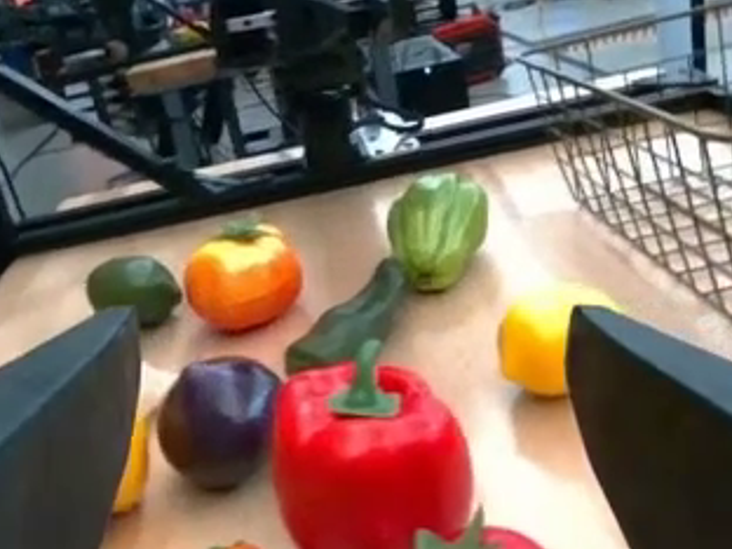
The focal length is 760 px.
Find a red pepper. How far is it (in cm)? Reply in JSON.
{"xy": [371, 477], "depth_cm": 27.5}
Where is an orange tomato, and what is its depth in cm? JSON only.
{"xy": [242, 278], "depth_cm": 51.4}
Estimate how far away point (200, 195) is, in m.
0.794
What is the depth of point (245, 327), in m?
0.530
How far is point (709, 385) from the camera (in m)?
0.078
